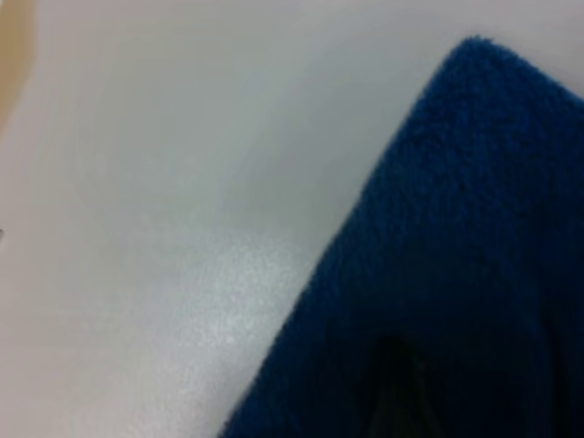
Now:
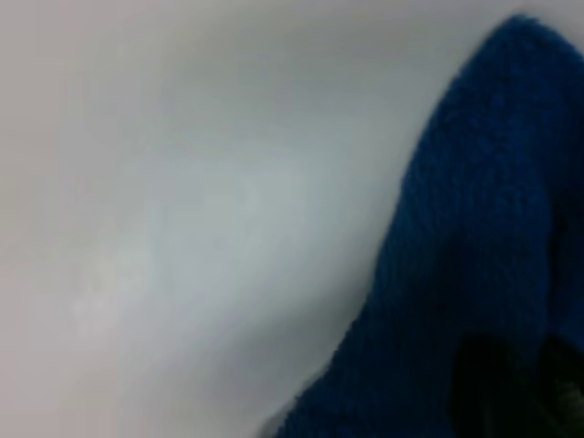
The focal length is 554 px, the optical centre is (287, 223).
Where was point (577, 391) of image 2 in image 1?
on the gripper
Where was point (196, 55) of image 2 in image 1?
out of view
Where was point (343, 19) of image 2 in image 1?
out of view
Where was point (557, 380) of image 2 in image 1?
on the gripper
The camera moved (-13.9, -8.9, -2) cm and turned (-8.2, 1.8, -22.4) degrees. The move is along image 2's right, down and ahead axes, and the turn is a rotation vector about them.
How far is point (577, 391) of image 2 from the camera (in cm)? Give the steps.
In image 1: it moves with the camera, so can't triangulate
Depth by eye ≈ 10.4 cm
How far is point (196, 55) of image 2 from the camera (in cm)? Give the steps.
In image 1: out of view, so can't triangulate
Depth by eye ≈ 12.3 cm
